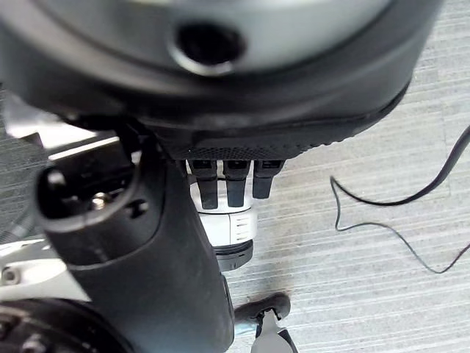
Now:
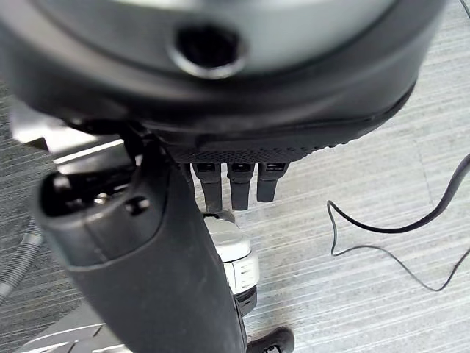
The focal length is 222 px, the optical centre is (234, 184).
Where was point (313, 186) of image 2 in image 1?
[328, 159]
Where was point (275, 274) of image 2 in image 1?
[278, 243]
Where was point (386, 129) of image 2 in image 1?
[414, 104]
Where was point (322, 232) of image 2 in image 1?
[330, 206]
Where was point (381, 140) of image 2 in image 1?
[407, 115]
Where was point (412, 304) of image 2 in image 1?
[411, 284]
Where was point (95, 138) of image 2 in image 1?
moved
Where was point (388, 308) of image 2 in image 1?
[386, 285]
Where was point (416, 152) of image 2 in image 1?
[441, 132]
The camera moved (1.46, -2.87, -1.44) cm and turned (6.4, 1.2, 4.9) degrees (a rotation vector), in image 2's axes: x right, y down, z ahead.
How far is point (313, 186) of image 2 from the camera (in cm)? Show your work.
Same point in image 1: (328, 159)
Lens distortion: small
Corrected for the turn = (328, 159) rotated by (-6.4, -1.2, -4.9) degrees = (320, 176)
Disparity in y = 176 − 186 = -10 px
Pixels from centre = 176 − 184 = -8 px
Depth = (focal length × move down − pixels from centre × move ahead) / disparity = (222 × (-2.87) − (-8) × (-1.44)) / (-10) = (-637.14 − 11.52) / (-10) = -648.66 / (-10) = 64.9 cm
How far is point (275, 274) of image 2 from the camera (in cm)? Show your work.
Same point in image 1: (278, 243)
Lens distortion: small
Corrected for the turn = (278, 243) rotated by (-6.4, -1.2, -4.9) degrees = (281, 266)
Disparity in y = 266 − 274 = -8 px, too small to triangulate
Depth by eye ≈ 65.5 cm
